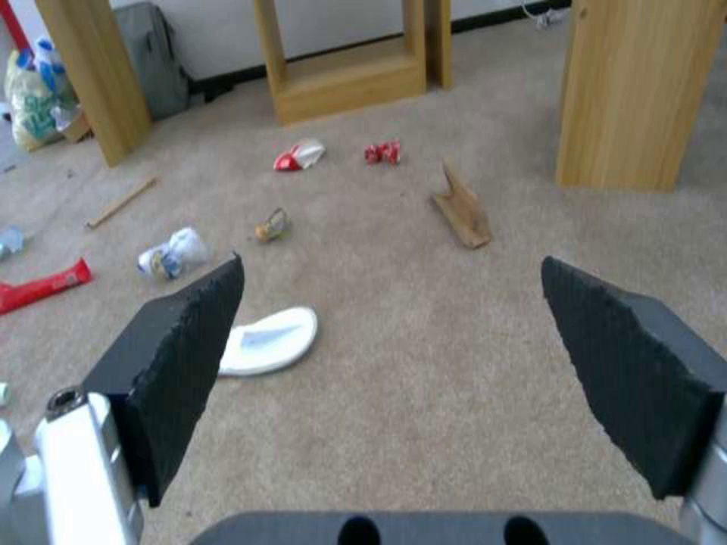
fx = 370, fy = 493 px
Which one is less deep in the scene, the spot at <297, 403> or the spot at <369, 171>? spot at <297, 403>
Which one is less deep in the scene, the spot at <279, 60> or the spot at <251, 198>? spot at <251, 198>
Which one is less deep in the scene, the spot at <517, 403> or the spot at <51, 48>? spot at <517, 403>
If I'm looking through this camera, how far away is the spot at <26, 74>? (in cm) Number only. 167.5
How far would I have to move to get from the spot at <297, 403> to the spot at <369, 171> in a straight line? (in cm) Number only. 62.2
